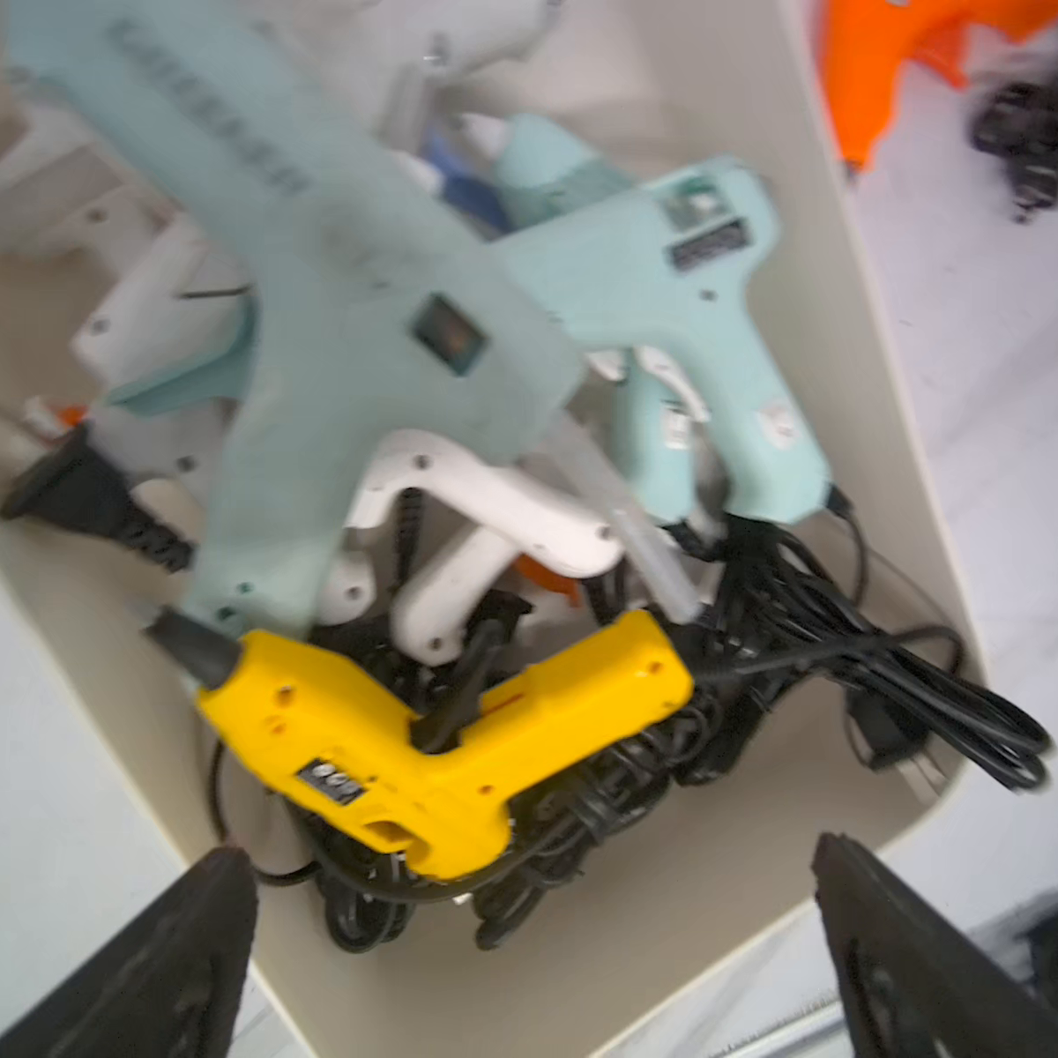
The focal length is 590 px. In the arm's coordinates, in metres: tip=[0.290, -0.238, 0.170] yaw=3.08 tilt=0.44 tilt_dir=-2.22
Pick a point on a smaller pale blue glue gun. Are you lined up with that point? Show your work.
Smaller pale blue glue gun: pixel (678, 302)
Spot straight below the gripper: (443, 679)
Gap right in the picture ≈ 0.071 m
Gap up in the picture ≈ 0.103 m
Picture right, in the arm's axes = (cos(yaw), sin(yaw)) = (cos(3.08), sin(3.08)) = (-0.998, 0.062)
Picture up, in the arm's axes = (-sin(yaw), cos(yaw)) = (-0.062, -0.998)
Move = gap right * picture right + gap up * picture up = 0.071 * (-0.998, 0.062) + 0.103 * (-0.062, -0.998) = (-0.077, -0.098) m
Goal = tip + move = (0.290, -0.238) + (-0.077, -0.098) = (0.213, -0.336) m
Length of the move = sqrt((-0.077)^2 + (-0.098)^2) = 0.125 m
Lined up (within 0.02 m)? 0.125 >= 0.02, so no
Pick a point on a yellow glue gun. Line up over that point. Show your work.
Yellow glue gun: pixel (452, 732)
Spot straight below the gripper: (443, 679)
Gap right in the picture ≈ 0.002 m
Gap up in the picture ≈ -0.014 m
Picture right, in the arm's axes = (cos(yaw), sin(yaw)) = (cos(3.08), sin(3.08)) = (-0.998, 0.062)
Picture up, in the arm's axes = (-sin(yaw), cos(yaw)) = (-0.062, -0.998)
Move = gap right * picture right + gap up * picture up = 0.002 * (-0.998, 0.062) + (-0.014) * (-0.062, -0.998) = (-0.001, 0.014) m
Goal = tip + move = (0.290, -0.238) + (-0.001, 0.014) = (0.289, -0.224) m
Length of the move = sqrt((-0.001)^2 + 0.014^2) = 0.014 m
Already lined up (within 0.02 m)? 0.014 < 0.02, so yes
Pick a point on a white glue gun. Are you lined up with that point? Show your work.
White glue gun: pixel (470, 510)
Spot straight below the gripper: (443, 679)
Gap right in the picture ≈ 0.010 m
Gap up in the picture ≈ 0.046 m
Picture right, in the arm's axes = (cos(yaw), sin(yaw)) = (cos(3.08), sin(3.08)) = (-0.998, 0.062)
Picture up, in the arm's axes = (-sin(yaw), cos(yaw)) = (-0.062, -0.998)
Move = gap right * picture right + gap up * picture up = 0.010 * (-0.998, 0.062) + 0.046 * (-0.062, -0.998) = (-0.013, -0.045) m
Goal = tip + move = (0.290, -0.238) + (-0.013, -0.045) = (0.277, -0.283) m
Length of the move = sqrt((-0.013)^2 + (-0.045)^2) = 0.047 m
Lined up (within 0.02 m)? 0.047 >= 0.02, so no
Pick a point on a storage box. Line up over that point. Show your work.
Storage box: pixel (842, 302)
Spot straight below the gripper: (443, 679)
Gap right in the picture ≈ 0.127 m
Gap up in the picture ≈ 0.105 m
Picture right, in the arm's axes = (cos(yaw), sin(yaw)) = (cos(3.08), sin(3.08)) = (-0.998, 0.062)
Picture up, in the arm's axes = (-sin(yaw), cos(yaw)) = (-0.062, -0.998)
Move = gap right * picture right + gap up * picture up = 0.127 * (-0.998, 0.062) + 0.105 * (-0.062, -0.998) = (-0.133, -0.097) m
Goal = tip + move = (0.290, -0.238) + (-0.133, -0.097) = (0.157, -0.335) m
Length of the move = sqrt((-0.133)^2 + (-0.097)^2) = 0.165 m
Already lined up (within 0.02 m)? 0.165 >= 0.02, so no
